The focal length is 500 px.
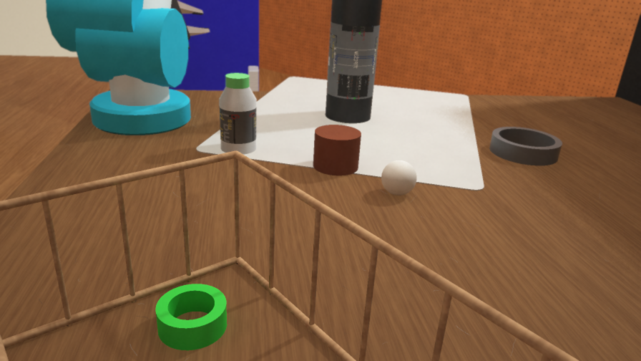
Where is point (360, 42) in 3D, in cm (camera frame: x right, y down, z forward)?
(6.1, -20.6, 74.6)

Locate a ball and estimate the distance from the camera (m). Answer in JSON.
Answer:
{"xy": [398, 177], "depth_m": 0.546}

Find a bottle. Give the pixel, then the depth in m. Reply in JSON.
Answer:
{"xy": [237, 115], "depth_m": 0.630}

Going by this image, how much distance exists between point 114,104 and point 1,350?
57.3 centimetres

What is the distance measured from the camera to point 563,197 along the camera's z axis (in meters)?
0.589

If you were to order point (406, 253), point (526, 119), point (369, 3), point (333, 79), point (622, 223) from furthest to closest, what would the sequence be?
point (526, 119) > point (333, 79) > point (369, 3) > point (622, 223) > point (406, 253)

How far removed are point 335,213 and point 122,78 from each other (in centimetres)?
50.8

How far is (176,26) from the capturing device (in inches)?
27.77

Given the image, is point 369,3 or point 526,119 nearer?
point 369,3

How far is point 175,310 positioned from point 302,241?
14.3cm

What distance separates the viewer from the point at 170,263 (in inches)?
16.70

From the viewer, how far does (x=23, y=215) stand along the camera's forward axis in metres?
0.484

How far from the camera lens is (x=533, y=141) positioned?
743mm

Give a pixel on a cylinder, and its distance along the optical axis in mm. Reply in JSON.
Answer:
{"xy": [336, 150], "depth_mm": 594}

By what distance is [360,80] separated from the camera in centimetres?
77.1

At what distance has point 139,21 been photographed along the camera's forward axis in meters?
0.662

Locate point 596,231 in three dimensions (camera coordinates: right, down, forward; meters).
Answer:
(0.286, 0.053, 0.516)

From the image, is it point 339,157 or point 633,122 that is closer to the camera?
point 339,157

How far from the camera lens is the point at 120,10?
0.649m

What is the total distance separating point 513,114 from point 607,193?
32.5cm
